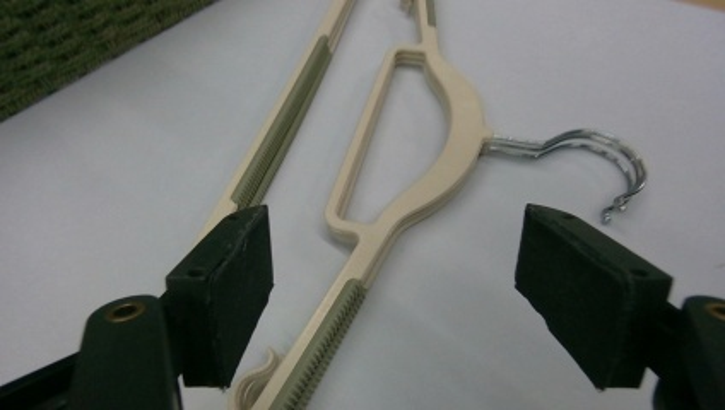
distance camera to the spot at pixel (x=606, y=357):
73mm
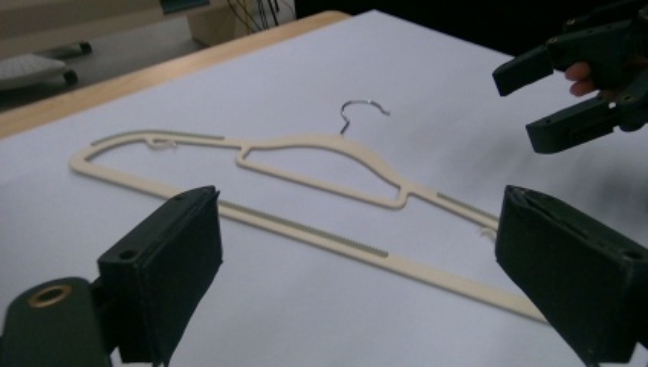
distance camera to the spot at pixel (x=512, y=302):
210mm
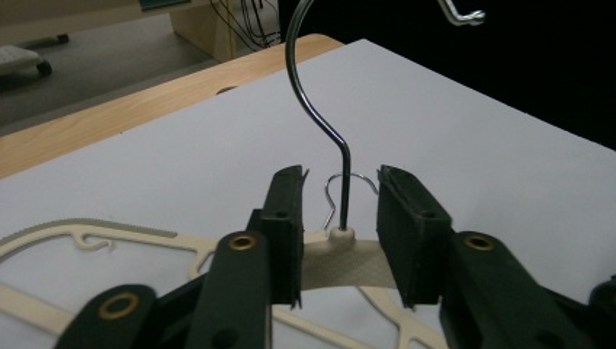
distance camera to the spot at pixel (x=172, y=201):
262mm
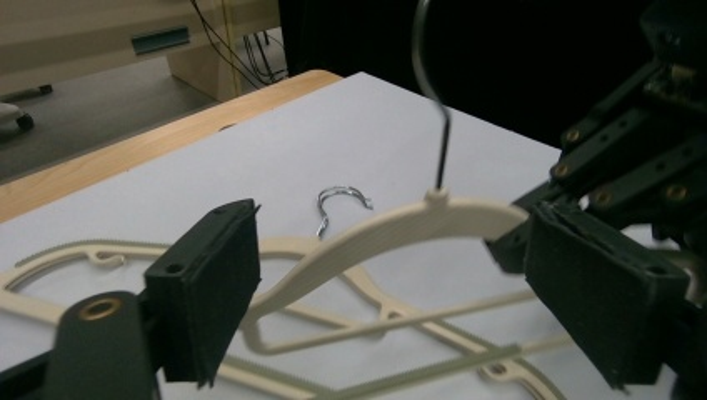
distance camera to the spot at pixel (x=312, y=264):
154mm
